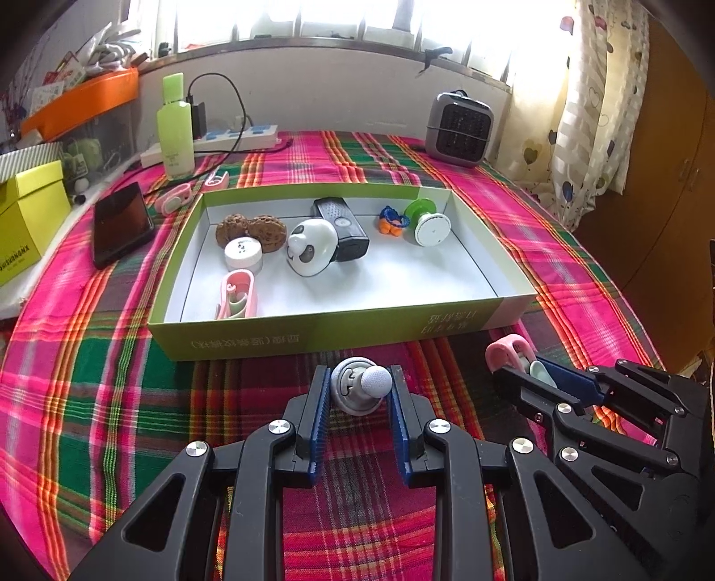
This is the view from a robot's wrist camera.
Input: For this image, is the camera closer to point x=464, y=514 or not, when compared with point x=500, y=216?
Output: Yes
Input: Quick one: depth of point x=561, y=477?
Output: It's roughly 1.9 inches from the lens.
Input: So is point x=440, y=171 further from the camera than 40 inches, would you say?
Output: No
Input: Point x=561, y=477 is how far from point x=569, y=397?
Output: approx 2.4 inches
Input: Need to know how much deeper point x=469, y=147 is than point x=569, y=397.
Output: Close to 12.2 inches.
Input: From where this photo was taken, how far away is point x=420, y=148?
Output: Estimated at 18.1 inches.
